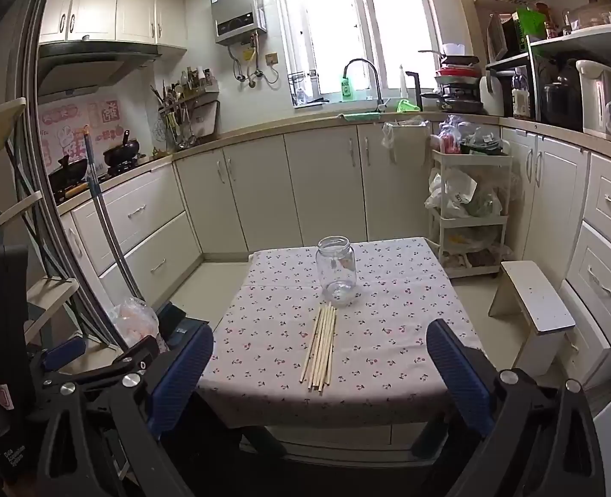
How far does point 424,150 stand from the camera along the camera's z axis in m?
1.007

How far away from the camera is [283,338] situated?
48.4 centimetres

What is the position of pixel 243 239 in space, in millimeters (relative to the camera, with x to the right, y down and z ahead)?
(-389, -55, 1620)

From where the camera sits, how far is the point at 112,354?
1.249ft

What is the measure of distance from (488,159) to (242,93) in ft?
5.407

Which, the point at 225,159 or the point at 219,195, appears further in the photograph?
the point at 219,195

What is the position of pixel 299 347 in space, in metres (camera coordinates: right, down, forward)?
(-0.013, 0.179, 0.454)

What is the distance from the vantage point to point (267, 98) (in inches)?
64.76

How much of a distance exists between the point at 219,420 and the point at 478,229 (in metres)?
1.263

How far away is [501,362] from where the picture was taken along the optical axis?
680 millimetres

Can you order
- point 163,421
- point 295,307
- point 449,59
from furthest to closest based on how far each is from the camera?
point 449,59 → point 295,307 → point 163,421

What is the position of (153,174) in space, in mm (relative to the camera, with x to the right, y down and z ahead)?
(-875, -422, 1283)

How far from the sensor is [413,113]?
3.381ft

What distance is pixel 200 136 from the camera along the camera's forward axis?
173.3 cm

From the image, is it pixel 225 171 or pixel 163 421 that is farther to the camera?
pixel 225 171

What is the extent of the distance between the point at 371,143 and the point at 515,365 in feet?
3.641

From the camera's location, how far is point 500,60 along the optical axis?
881 millimetres

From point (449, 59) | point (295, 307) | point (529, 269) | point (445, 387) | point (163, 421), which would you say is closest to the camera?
point (163, 421)

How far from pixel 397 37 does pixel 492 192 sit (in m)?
1.311

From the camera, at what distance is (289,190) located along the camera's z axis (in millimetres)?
1389

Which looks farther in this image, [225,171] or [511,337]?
[225,171]

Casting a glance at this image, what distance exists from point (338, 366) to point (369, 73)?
5.891 ft

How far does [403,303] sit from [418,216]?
89.1cm
